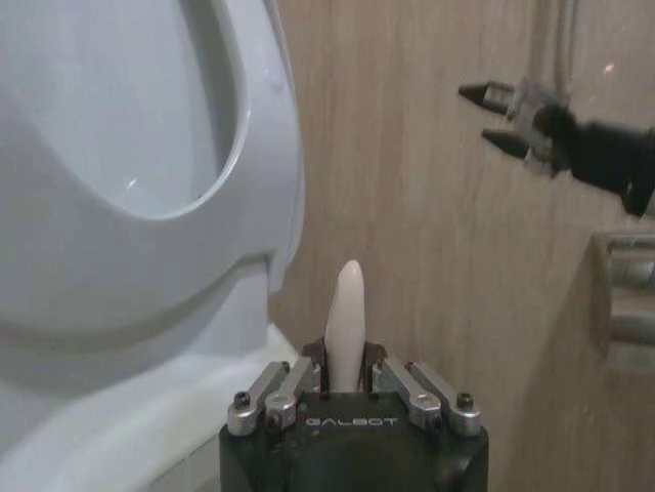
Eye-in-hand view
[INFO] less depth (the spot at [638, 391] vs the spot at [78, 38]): spot at [78, 38]
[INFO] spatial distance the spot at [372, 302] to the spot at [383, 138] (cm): 24
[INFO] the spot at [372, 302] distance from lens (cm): 67
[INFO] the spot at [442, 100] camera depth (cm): 59
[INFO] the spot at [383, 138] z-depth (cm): 65
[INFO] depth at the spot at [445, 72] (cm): 59
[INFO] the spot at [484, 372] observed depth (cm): 58
